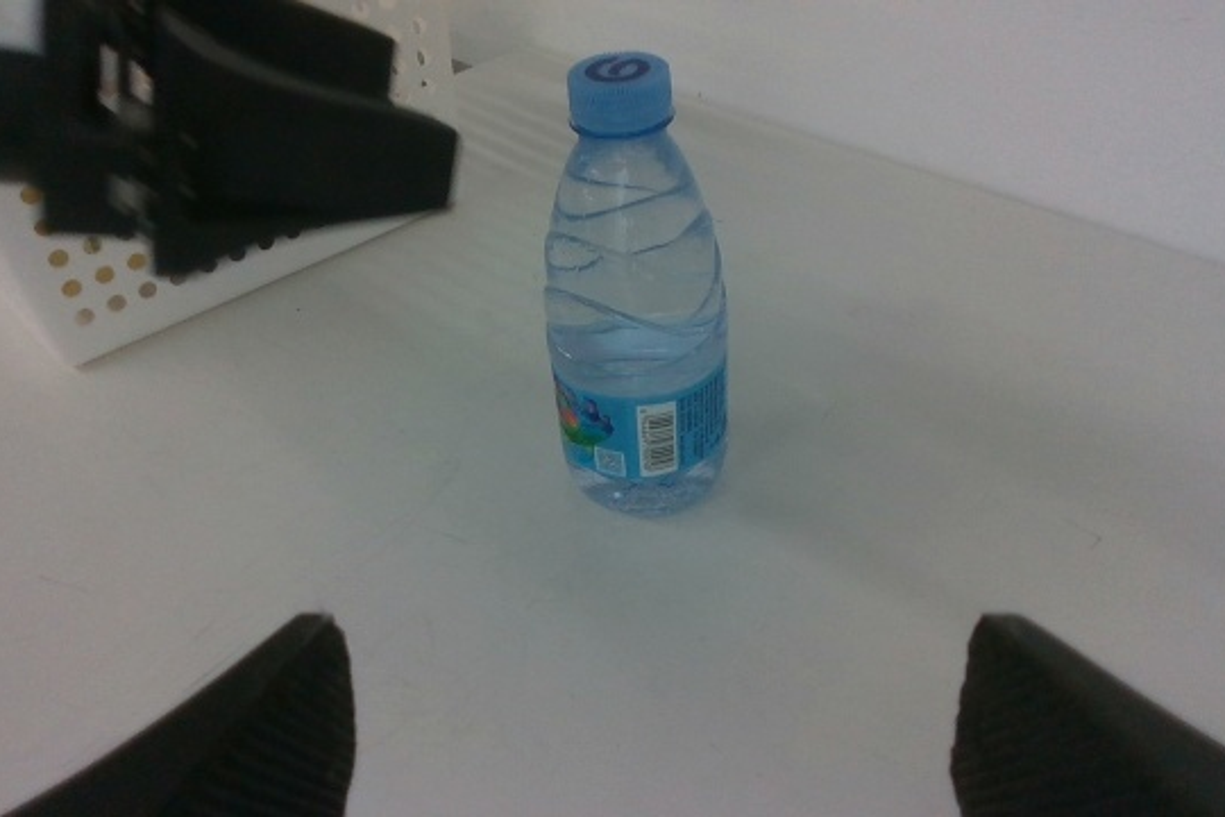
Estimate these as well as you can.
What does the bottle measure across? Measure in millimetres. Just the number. 57
